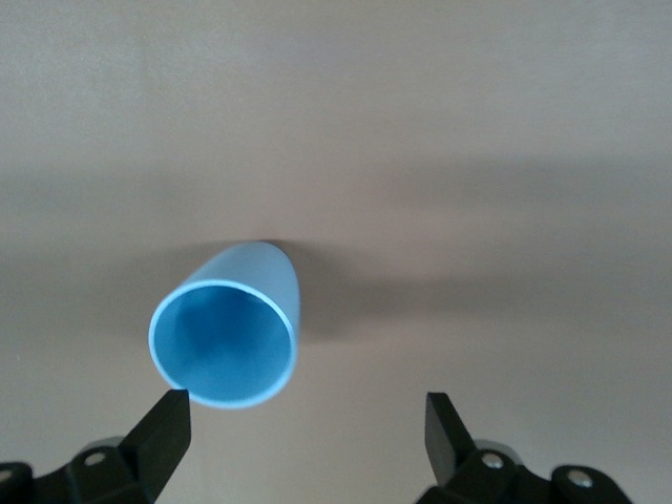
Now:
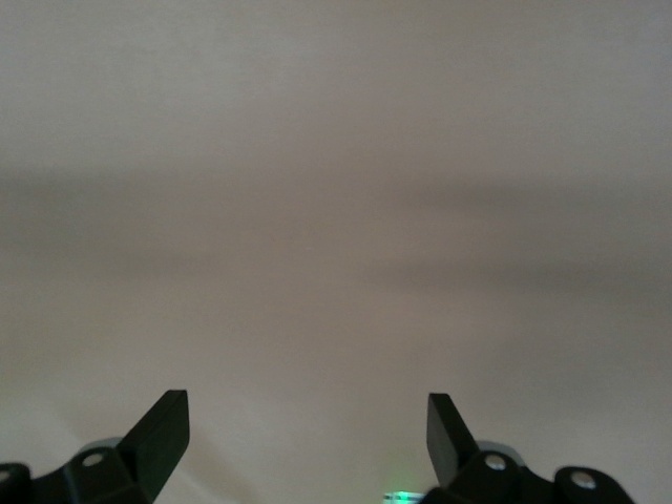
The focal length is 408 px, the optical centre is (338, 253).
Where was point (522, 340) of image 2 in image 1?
[352, 470]
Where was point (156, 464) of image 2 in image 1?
on the gripper
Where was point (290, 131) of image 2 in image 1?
out of view
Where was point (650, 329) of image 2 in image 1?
[525, 446]
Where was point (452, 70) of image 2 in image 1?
[163, 94]
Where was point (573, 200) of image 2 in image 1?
[389, 281]
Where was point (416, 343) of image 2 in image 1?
[205, 481]
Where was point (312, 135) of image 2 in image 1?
out of view
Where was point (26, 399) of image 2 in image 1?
out of view
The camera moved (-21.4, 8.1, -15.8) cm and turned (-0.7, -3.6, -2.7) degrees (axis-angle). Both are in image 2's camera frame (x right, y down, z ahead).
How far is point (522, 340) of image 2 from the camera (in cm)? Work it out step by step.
Same point in image 1: (352, 470)
Lens distortion: small
With the camera's turn undone = (352, 470) rotated by (0.7, 3.6, 2.7) degrees = (367, 465)
Parallax in x = 367 − 522 = -155 px
Pixels from centre = 367 − 338 = 29 px
Depth = (focal length × move right − pixels from centre × move ahead) / parallax = (408 × (-21.4) − 29 × (-15.8)) / (-155) = (-8731.2 − (-458.2)) / (-155) = -8273 / (-155) = 53.4 cm
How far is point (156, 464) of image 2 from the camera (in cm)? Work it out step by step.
Same point in image 1: it moves with the camera, so can't triangulate
Depth ≈ 12.3 cm
